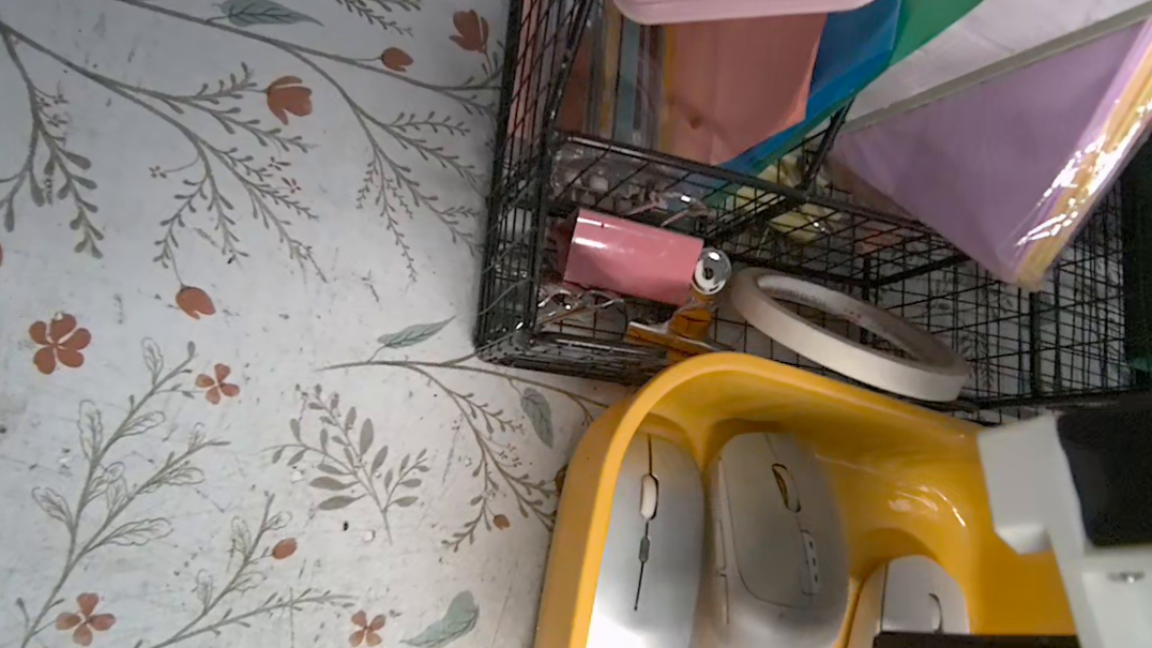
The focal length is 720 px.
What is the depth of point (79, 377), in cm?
22.7
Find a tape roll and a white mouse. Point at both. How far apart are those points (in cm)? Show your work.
Tape roll: pixel (927, 375), depth: about 25.0 cm
White mouse: pixel (649, 579), depth: about 25.9 cm
Difference in the image plane: about 11.8 cm
Depth difference = 25.9 - 25.0 = 0.9 cm
Total distance = sqrt(difference in the image plane^2 + depth difference^2) = sqrt(11.8^2 + 0.9^2) = 11.8 cm
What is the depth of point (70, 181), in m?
0.230
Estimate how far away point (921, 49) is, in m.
0.221
